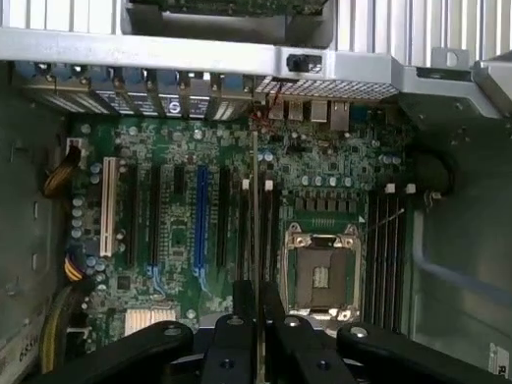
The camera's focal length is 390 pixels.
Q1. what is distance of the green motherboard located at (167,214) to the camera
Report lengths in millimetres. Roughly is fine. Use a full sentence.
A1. In this image, the depth of the green motherboard located at (167,214) is roughly 354mm.

